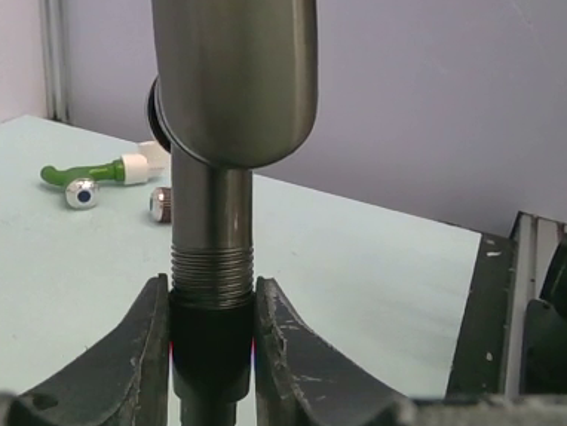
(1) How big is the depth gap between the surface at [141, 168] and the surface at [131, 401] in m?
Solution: 0.630
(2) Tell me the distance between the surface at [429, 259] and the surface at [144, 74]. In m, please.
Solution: 0.516
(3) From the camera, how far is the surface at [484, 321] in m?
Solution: 0.568
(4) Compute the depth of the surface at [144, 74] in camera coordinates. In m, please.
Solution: 0.884
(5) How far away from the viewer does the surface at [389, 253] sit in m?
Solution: 0.641
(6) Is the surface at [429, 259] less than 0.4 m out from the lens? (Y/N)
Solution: N
